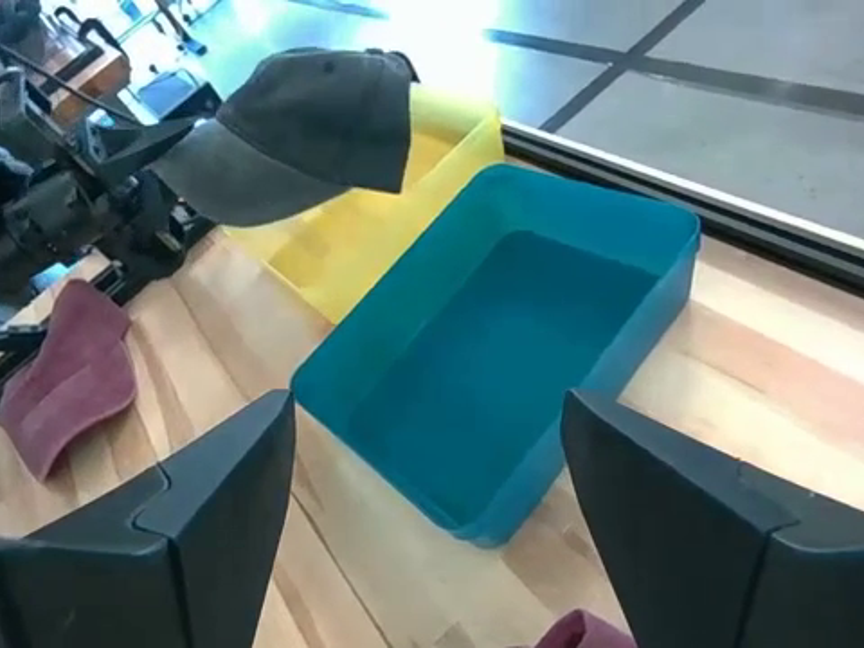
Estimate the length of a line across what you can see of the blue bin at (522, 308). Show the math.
Physical size ≈ 26.2 cm
Opposite edges: (384, 475), (630, 196)
Size in pixels = sqrt((630 - 384)^2 + (475 - 196)^2) = 372 px
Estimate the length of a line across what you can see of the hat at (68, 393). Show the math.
Physical size ≈ 19.3 cm
Opposite edges: (26, 464), (119, 308)
Size in pixels = sqrt((119 - 26)^2 + (464 - 308)^2) = 182 px
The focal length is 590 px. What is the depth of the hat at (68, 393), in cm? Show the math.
Distance = focal length * physical size / size in pixels = 590 * 19.3 / 182 = 62.6 cm
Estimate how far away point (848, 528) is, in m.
0.060
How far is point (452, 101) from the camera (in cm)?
58.1
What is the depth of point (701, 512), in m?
0.069
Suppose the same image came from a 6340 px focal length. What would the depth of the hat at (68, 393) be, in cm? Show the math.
Distance = focal length * physical size / size in pixels = 6340 * 19.3 / 182 = 672.3 cm
